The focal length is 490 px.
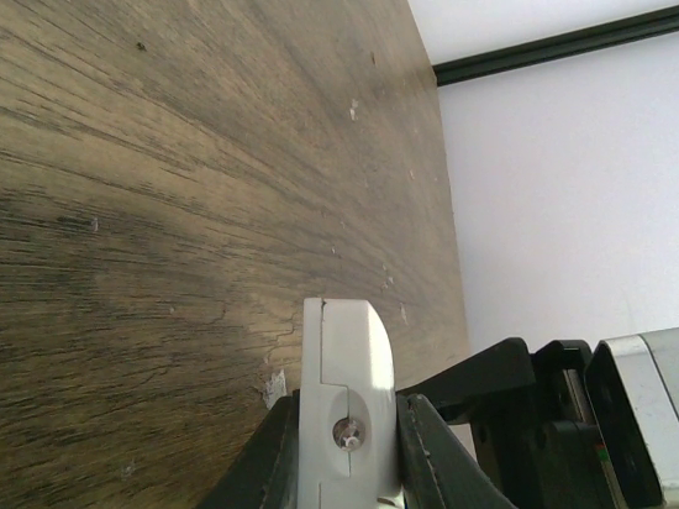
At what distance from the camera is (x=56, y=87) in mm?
95

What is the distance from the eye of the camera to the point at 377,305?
0.289 m

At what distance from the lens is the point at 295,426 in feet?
0.248

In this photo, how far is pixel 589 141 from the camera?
0.752 meters

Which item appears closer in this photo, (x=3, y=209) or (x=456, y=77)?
(x=3, y=209)

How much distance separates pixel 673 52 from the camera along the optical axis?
735 millimetres

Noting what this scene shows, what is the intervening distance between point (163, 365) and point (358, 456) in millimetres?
62

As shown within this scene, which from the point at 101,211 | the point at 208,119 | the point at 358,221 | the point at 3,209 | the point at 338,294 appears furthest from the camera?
the point at 358,221

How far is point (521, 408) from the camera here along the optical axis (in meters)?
0.180

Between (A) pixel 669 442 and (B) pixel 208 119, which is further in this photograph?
(B) pixel 208 119

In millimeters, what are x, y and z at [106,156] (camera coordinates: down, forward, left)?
(-21, 105, 51)

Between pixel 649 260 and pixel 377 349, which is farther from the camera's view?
pixel 649 260

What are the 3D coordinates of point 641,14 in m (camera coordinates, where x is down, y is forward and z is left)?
(-0.376, 0.736, -0.473)

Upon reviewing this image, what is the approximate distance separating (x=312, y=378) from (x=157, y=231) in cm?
6.1

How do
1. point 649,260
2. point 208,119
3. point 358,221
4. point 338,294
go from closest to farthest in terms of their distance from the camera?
point 208,119
point 338,294
point 358,221
point 649,260

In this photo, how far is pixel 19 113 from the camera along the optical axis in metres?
0.087

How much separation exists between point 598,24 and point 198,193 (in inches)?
33.12

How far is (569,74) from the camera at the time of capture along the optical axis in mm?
781

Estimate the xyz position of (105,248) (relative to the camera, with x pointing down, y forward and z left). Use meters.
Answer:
(-0.001, 0.102, 0.049)

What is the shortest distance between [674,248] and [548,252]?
172 mm

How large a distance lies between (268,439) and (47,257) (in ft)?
0.177

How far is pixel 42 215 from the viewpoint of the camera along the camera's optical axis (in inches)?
3.50

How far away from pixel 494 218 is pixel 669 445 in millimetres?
699
